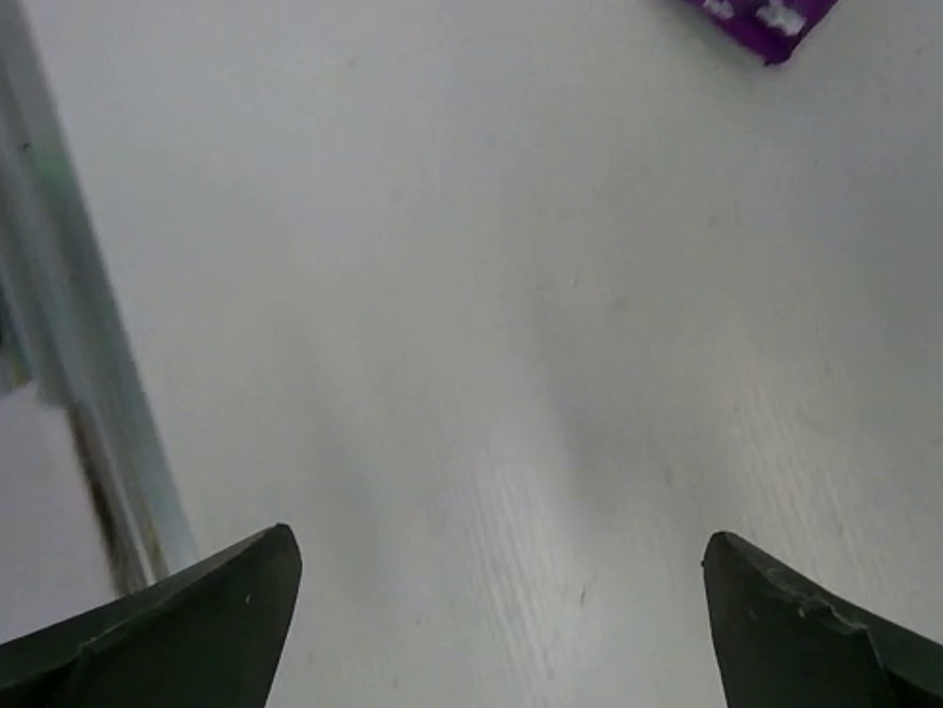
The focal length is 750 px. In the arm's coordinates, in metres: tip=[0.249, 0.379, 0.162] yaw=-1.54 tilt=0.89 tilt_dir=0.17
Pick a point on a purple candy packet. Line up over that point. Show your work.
Purple candy packet: pixel (781, 31)
Going straight down, the gripper lands at: (578, 504)
Offset right in the image: about 0.070 m
Offset up in the image: about 0.160 m
Image right, in the arm's axes = (cos(yaw), sin(yaw)) = (cos(-1.54), sin(-1.54)) = (0.031, -1.000)
Image up, in the arm's axes = (-sin(yaw), cos(yaw)) = (1.000, 0.031)
Move = offset right * image right + offset up * image up = 0.070 * (0.031, -1.000) + 0.160 * (1.000, 0.031) = (0.162, -0.065) m
Goal = tip + move = (0.249, 0.379) + (0.162, -0.065) = (0.411, 0.314) m
Length of the move = sqrt(0.162^2 + (-0.065)^2) = 0.175 m
Lined up before the move (within 0.02 m)? 0.175 >= 0.02, so no
